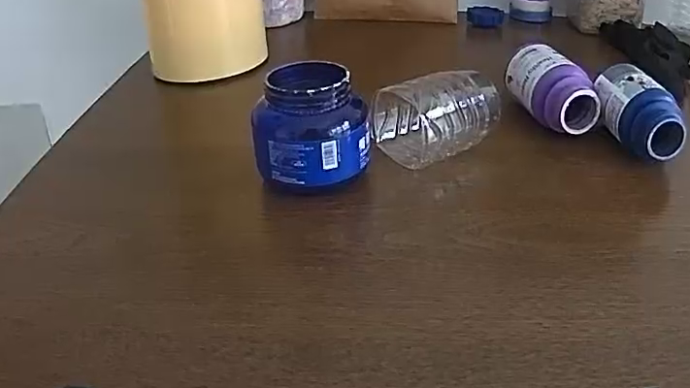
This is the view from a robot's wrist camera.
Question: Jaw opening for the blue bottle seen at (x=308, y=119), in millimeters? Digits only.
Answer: 82

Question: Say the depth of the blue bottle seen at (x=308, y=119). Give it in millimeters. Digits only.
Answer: 406

